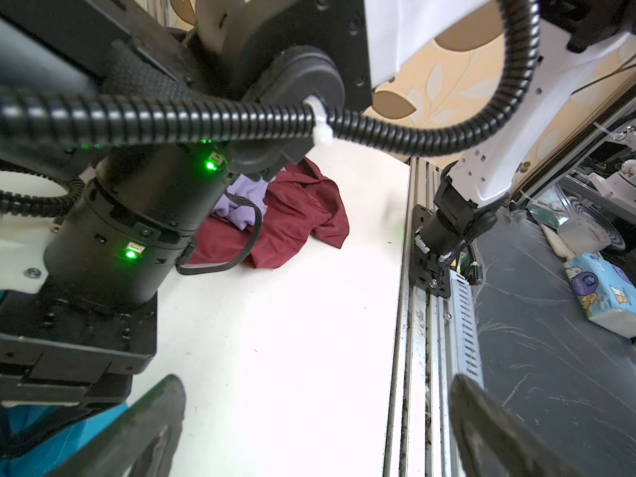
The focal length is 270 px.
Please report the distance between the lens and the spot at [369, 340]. Approx. 34.5 centimetres
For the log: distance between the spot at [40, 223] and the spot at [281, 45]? Approx. 15.6 centimetres
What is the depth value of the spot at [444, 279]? Approx. 44.4 centimetres
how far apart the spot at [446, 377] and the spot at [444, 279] Approx. 14.9 centimetres
